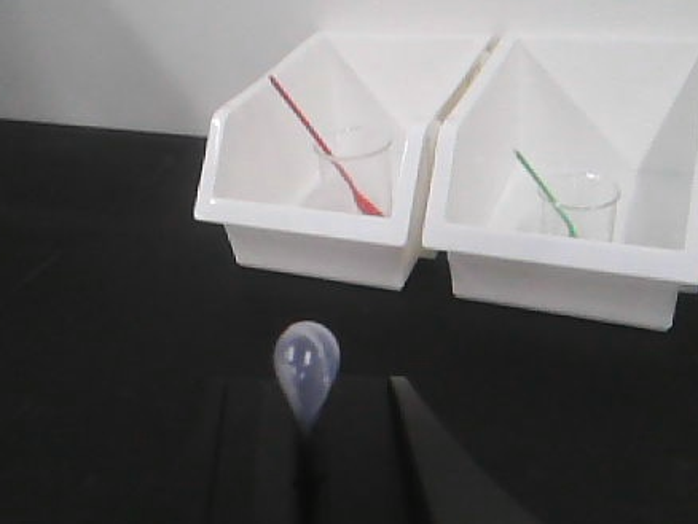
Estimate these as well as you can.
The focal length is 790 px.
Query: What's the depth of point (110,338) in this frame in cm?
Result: 51.3 centimeters
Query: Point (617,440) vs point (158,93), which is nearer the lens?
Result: point (617,440)
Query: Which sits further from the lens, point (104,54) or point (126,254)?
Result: point (104,54)
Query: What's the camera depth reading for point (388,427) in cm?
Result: 10.5 centimeters
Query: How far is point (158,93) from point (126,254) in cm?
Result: 23.8 centimeters
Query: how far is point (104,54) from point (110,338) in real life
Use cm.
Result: 37.8 centimeters
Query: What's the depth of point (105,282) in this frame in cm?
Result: 57.1 centimeters
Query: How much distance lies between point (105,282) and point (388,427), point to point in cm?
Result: 50.1 centimeters
